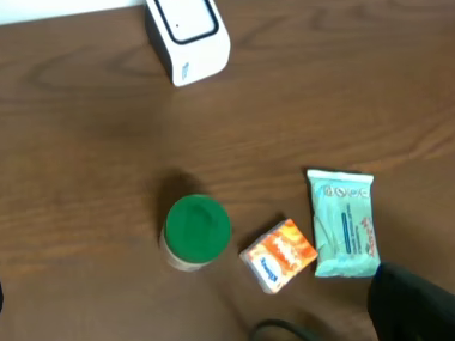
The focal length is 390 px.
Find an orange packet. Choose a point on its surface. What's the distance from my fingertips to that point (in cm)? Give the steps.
Where the fingertips would meet: at (178, 282), depth ~ 9.5 cm
Orange packet: at (281, 253), depth ~ 44.0 cm
Forward = object depth - fingertip depth = 44.0 - 9.5 = 34.5 cm
Right of the fingertips ~ 11.4 cm
Down from the fingertips ~ 8.9 cm
Straight-line distance = sqrt(forward**2 + right**2 + down**2) = sqrt(34.5**2 + 11.4**2 + 8.9**2) = 37.4 cm
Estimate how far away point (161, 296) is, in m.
0.434
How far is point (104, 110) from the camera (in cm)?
52.2
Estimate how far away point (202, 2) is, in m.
0.520
